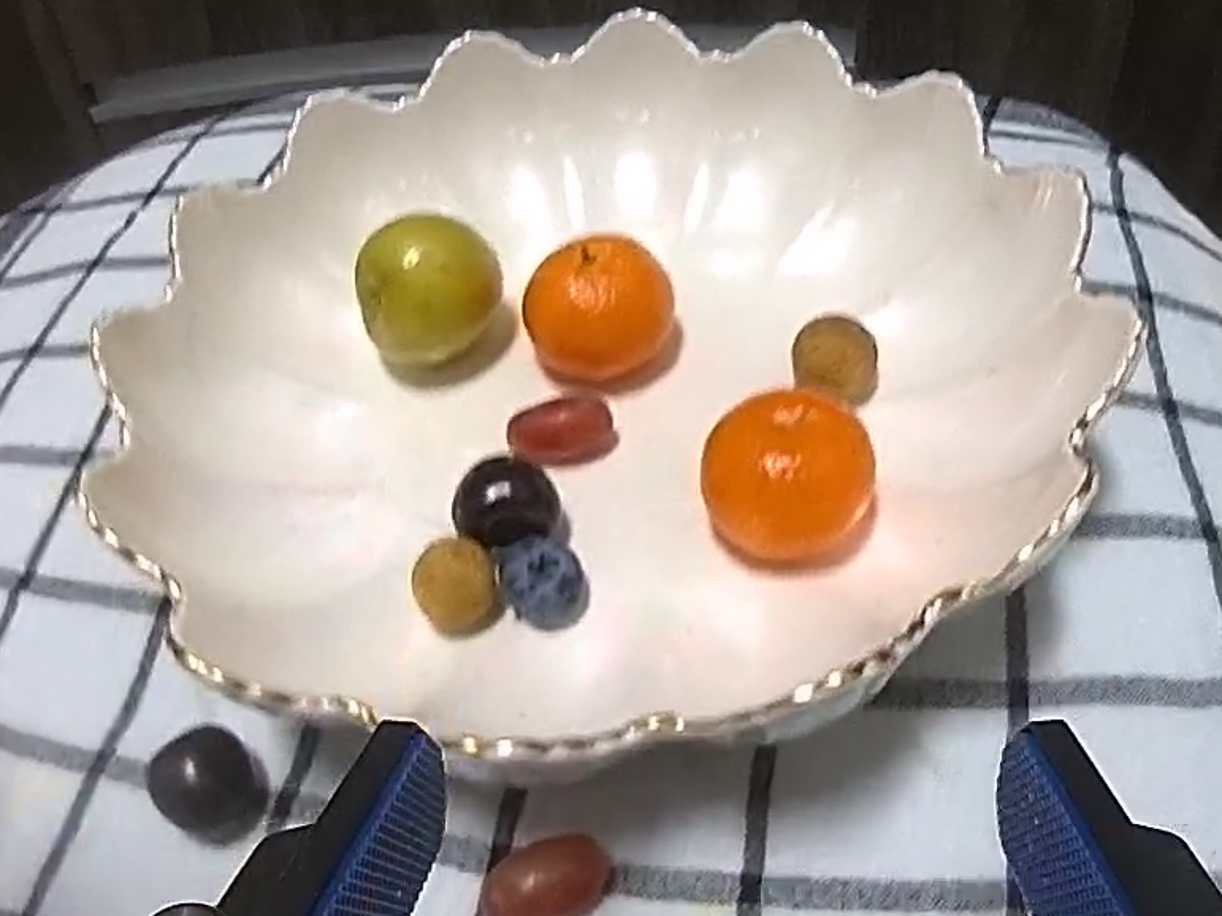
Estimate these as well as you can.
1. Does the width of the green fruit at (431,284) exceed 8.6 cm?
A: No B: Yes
A
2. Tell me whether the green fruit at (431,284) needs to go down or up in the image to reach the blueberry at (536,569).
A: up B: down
B
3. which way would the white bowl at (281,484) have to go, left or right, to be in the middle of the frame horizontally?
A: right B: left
A
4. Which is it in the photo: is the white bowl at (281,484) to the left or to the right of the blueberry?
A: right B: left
B
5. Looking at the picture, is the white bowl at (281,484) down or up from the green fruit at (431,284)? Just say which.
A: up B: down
B
